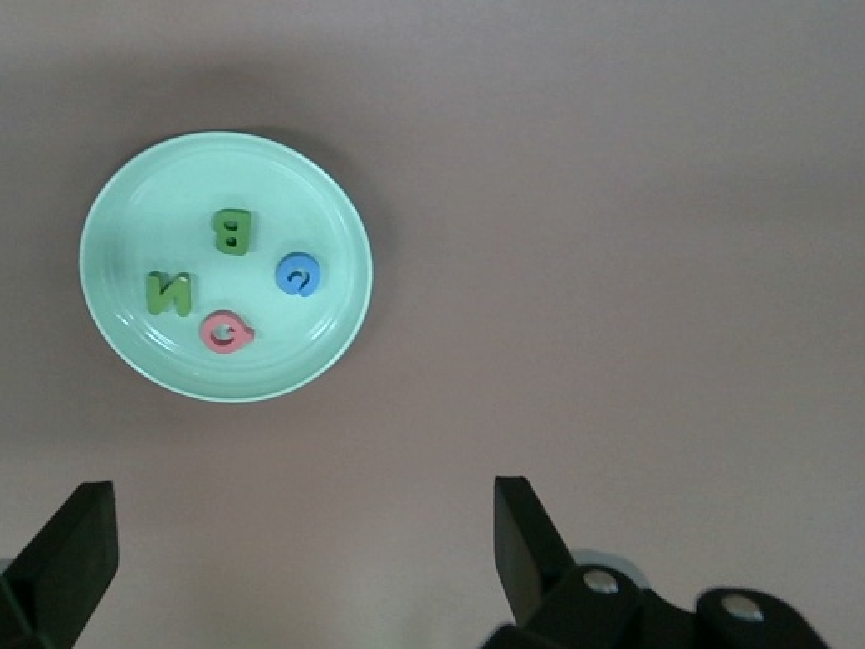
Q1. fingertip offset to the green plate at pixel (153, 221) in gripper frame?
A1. Left 12.1 cm / up 5.1 cm / forward 29.1 cm.

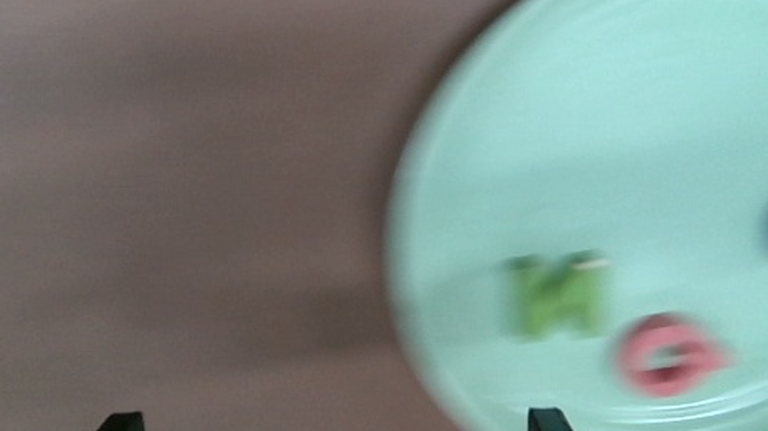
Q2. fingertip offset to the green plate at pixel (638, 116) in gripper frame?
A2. Right 9.7 cm / up 7.6 cm / forward 6.0 cm.

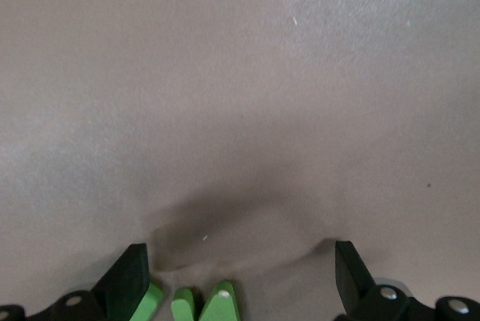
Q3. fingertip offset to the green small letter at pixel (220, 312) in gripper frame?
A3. Left 1.0 cm / down 2.4 cm / back 1.7 cm.

